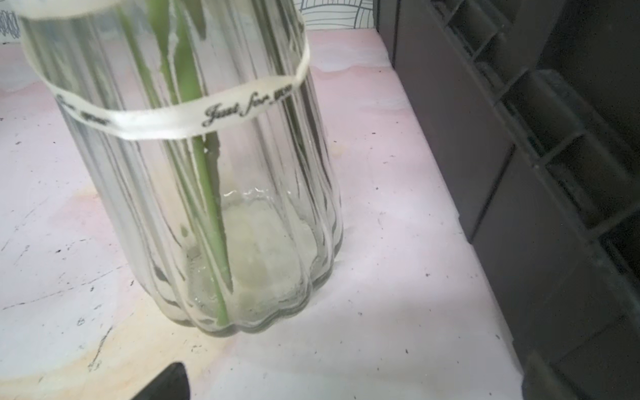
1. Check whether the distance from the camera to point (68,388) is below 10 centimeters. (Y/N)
N.
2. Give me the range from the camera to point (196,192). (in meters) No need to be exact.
Around 0.11 meters.
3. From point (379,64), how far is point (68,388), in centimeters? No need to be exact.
Around 31 centimeters.
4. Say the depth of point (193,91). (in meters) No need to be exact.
Around 0.09 meters.
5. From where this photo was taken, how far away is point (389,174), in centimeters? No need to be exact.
Around 24 centimeters.
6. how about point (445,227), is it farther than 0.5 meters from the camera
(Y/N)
N.
